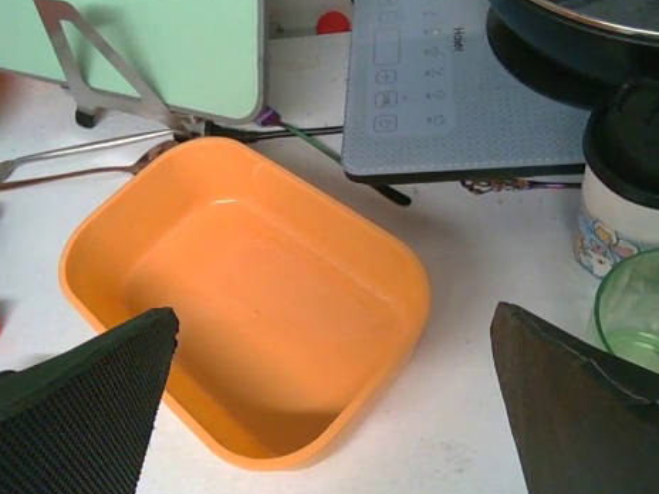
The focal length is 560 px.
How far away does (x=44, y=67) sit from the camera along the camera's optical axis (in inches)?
21.05

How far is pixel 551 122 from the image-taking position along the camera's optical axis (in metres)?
0.40

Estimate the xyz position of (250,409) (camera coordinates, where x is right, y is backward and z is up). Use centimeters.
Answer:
(-5.3, -37.1, -10.9)

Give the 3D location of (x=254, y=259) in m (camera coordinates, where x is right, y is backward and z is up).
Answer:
(-0.058, -0.435, -0.010)

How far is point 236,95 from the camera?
17.53 inches

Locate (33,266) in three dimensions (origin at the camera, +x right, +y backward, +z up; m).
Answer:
(-0.254, -0.476, -0.017)

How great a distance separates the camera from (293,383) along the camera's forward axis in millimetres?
375

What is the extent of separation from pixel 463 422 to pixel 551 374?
0.25m

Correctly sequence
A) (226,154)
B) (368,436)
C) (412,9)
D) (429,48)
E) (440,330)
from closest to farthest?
1. (368,436)
2. (440,330)
3. (226,154)
4. (429,48)
5. (412,9)

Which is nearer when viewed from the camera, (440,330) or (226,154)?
(440,330)

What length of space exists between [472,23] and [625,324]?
0.28 meters

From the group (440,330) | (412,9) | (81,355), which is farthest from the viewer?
(412,9)

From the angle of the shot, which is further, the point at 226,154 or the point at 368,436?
the point at 226,154

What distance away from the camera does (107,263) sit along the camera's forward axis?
0.42 meters

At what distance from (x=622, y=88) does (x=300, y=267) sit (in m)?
0.24

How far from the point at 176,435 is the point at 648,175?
1.059 ft

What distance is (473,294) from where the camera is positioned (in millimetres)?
389

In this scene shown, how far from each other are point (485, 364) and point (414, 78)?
230 millimetres

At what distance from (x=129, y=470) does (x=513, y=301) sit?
31.2 cm

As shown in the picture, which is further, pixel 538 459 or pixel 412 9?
pixel 412 9

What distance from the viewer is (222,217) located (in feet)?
1.51

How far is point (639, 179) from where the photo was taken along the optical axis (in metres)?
0.28

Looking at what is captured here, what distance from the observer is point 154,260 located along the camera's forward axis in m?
0.45
